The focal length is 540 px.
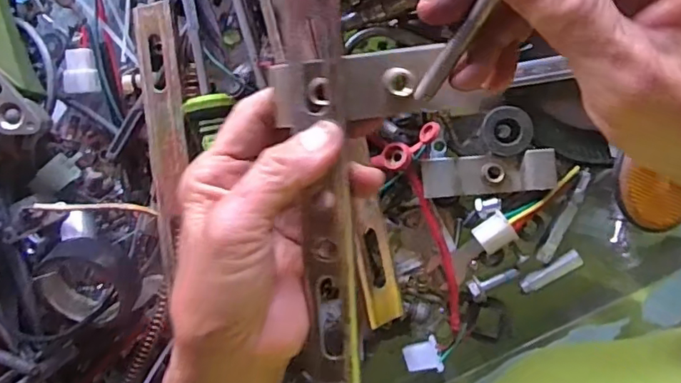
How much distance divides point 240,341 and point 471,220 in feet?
0.497

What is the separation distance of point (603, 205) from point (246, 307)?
21.9 centimetres

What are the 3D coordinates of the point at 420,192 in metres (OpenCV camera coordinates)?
(0.046, 0.000, 0.310)

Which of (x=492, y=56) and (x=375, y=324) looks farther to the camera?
(x=375, y=324)

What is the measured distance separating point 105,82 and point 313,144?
0.623 ft

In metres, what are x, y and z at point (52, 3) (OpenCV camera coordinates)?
(-0.190, -0.124, 0.347)

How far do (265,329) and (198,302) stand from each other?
0.117ft

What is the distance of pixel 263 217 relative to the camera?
0.213 m

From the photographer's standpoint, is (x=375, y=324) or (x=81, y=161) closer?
(x=375, y=324)

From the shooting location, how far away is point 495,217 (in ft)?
1.005

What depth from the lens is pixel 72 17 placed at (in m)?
0.345

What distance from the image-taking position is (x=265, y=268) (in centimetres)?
22.2

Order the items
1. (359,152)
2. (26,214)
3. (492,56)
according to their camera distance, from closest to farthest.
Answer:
(492,56) → (359,152) → (26,214)

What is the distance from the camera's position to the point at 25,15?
1.135ft

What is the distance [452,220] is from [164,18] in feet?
0.689

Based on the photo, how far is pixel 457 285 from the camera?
1.051 feet

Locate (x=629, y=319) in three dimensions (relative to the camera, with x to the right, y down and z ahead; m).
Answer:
(0.172, 0.075, 0.326)

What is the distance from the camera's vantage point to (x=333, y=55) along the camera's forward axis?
0.224 metres

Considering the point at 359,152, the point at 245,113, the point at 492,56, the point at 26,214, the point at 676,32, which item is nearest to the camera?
the point at 676,32

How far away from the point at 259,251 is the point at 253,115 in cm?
6.6

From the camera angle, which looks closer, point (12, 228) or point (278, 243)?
point (278, 243)

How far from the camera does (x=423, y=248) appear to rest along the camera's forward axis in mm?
326

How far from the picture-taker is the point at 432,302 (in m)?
0.329
